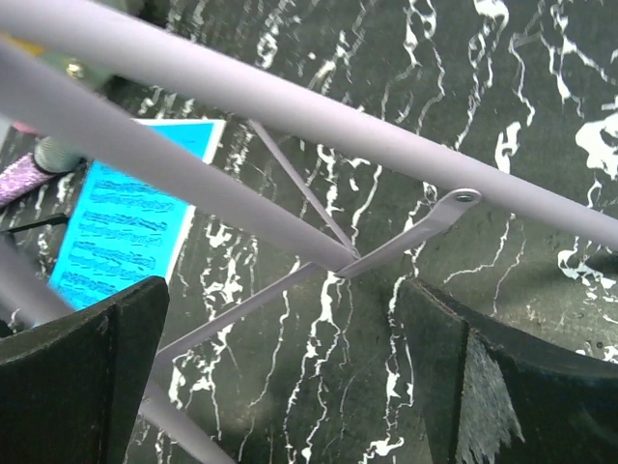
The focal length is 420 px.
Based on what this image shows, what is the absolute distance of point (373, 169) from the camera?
1.083 feet

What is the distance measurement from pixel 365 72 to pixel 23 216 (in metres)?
0.540

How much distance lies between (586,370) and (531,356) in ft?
0.039

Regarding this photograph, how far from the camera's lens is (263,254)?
0.360m

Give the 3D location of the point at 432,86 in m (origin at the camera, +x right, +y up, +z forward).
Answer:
(0.095, 0.113, 0.326)

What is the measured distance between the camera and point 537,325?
24.3cm

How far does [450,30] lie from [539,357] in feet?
1.058

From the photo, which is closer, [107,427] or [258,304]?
[107,427]

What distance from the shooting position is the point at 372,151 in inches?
5.48

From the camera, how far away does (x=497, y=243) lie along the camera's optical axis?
0.878 feet

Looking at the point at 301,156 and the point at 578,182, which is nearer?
the point at 578,182

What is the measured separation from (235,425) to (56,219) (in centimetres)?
38.1

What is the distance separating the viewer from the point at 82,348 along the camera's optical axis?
91 mm

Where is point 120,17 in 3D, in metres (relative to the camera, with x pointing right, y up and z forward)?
(-0.044, 0.050, 0.097)

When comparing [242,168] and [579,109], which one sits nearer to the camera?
[579,109]

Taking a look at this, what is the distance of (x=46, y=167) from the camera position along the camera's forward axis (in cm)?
54.4

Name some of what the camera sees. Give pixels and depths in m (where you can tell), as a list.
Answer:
- thin brace [234,313]
- blue sheet-music page [126,232]: 0.467 m

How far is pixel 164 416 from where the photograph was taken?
21.4 centimetres
